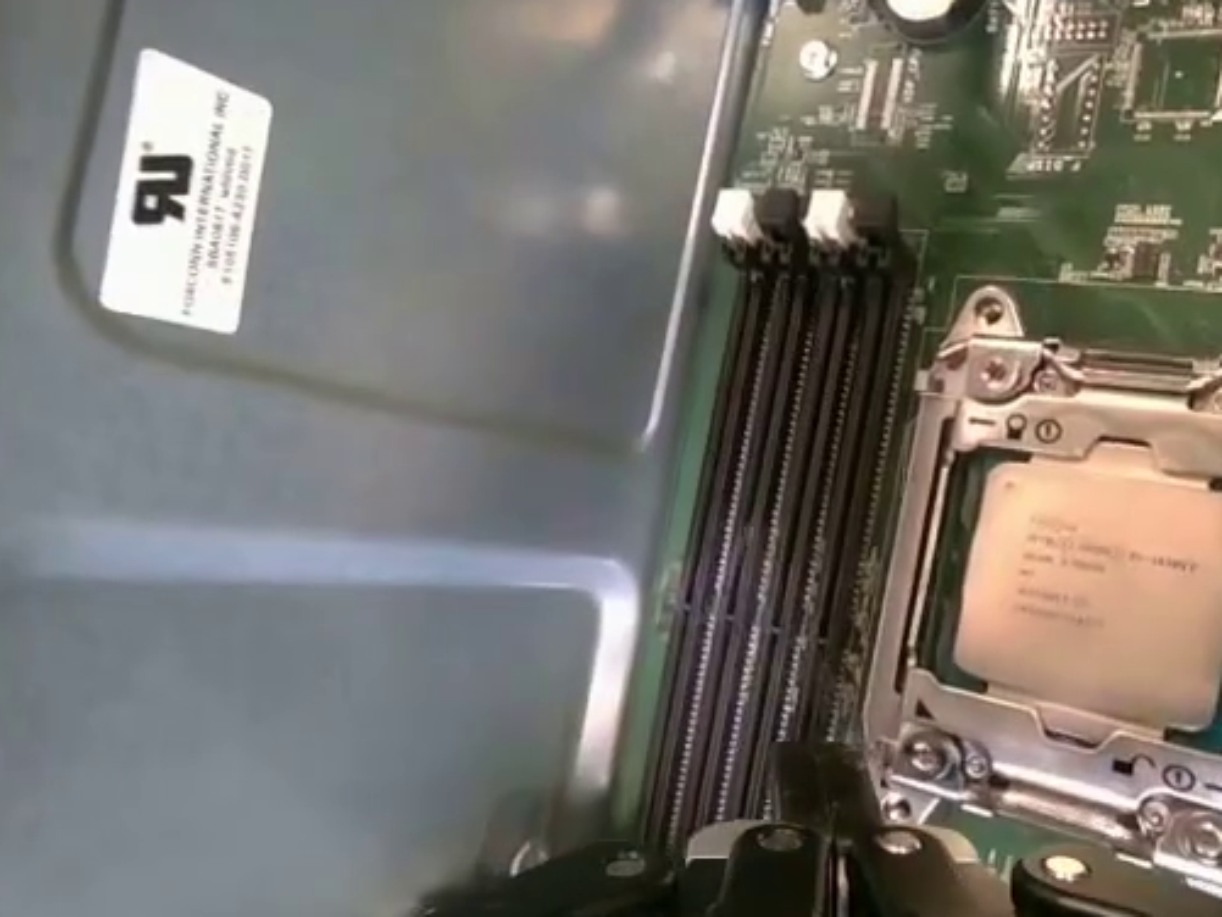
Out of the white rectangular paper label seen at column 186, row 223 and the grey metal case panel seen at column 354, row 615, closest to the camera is the white rectangular paper label.
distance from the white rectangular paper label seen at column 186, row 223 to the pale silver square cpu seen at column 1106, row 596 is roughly 6 inches
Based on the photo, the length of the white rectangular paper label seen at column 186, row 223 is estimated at 1 inch.
